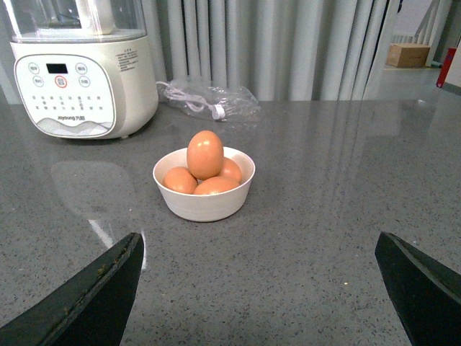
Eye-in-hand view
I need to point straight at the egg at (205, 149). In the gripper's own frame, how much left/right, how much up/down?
3.7 centimetres to the left; 6.4 centimetres down.

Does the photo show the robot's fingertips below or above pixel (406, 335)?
Above.

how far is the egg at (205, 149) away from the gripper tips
Roughly 22.7 centimetres.

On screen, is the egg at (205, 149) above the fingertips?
Yes.

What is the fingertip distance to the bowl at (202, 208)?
approx 20.5 centimetres

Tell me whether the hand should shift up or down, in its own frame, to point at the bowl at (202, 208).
Down.

